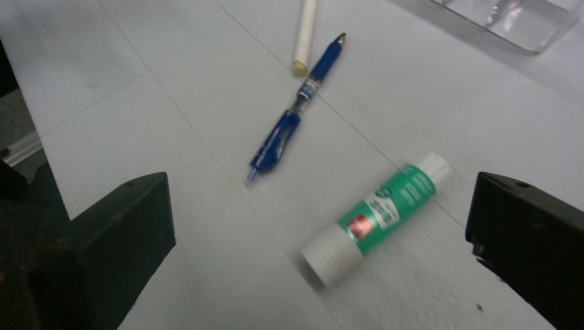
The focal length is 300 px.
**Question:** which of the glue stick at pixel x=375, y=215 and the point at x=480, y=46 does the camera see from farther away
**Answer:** The point at x=480, y=46

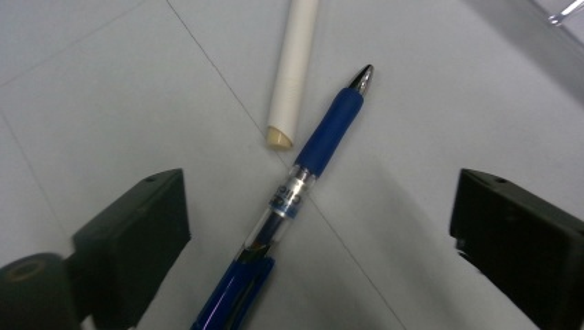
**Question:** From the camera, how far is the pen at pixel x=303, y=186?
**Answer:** Approximately 11.6 centimetres

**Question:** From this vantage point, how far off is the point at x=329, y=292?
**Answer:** Approximately 11.6 centimetres

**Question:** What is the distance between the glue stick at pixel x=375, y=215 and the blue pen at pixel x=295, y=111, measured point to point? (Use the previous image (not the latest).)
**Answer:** Approximately 9.6 centimetres

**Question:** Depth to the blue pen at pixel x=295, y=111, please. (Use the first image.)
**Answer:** Approximately 21.7 centimetres

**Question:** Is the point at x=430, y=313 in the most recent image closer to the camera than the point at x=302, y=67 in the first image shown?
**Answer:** Yes

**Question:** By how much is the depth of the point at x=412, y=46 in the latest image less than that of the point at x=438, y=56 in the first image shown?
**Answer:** 9.7 centimetres

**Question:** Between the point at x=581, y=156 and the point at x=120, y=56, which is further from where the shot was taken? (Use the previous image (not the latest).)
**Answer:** The point at x=120, y=56

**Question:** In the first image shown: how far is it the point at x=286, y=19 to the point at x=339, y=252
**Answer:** Approximately 21.6 centimetres

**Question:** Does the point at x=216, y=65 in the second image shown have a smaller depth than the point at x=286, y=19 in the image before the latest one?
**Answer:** Yes

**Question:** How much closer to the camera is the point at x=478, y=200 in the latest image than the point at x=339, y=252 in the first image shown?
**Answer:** 7.8 centimetres

